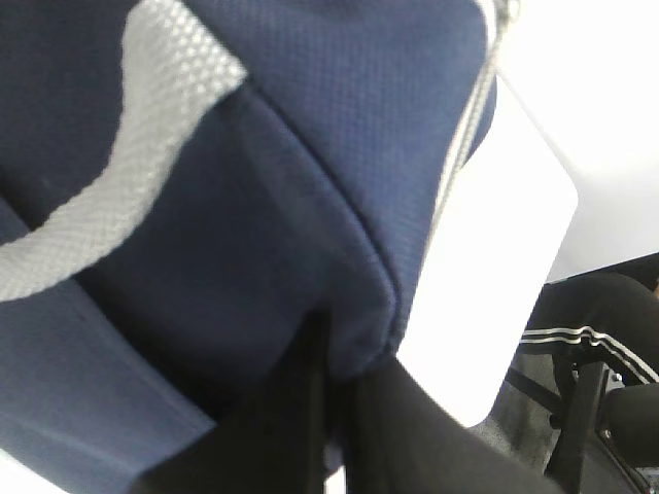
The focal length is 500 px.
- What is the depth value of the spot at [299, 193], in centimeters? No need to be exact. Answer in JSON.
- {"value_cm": 9}
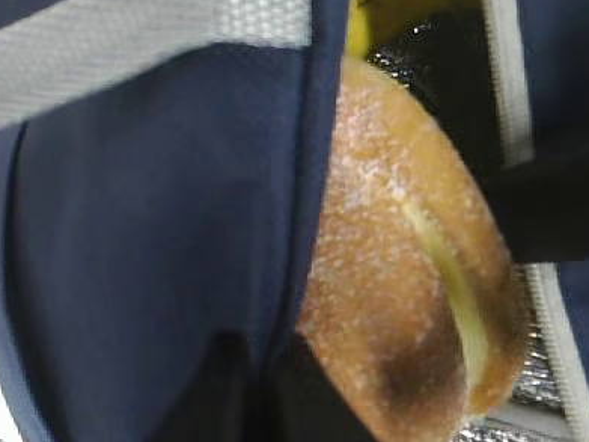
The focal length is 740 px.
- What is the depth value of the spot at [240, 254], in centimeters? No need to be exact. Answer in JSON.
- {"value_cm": 12}
